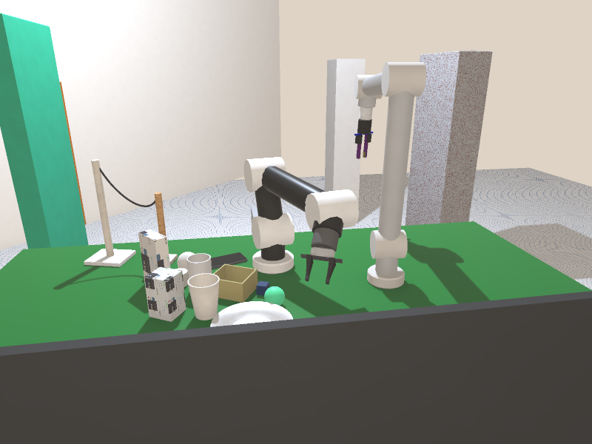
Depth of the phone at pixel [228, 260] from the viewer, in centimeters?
approximately 144.8 cm
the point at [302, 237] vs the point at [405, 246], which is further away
the point at [302, 237]
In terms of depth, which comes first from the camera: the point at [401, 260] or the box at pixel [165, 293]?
the box at pixel [165, 293]
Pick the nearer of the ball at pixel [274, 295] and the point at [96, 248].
the ball at pixel [274, 295]
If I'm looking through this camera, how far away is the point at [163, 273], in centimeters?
approximately 110.5 cm
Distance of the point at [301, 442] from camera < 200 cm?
yes
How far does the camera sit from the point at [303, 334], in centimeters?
approximately 59.2 cm
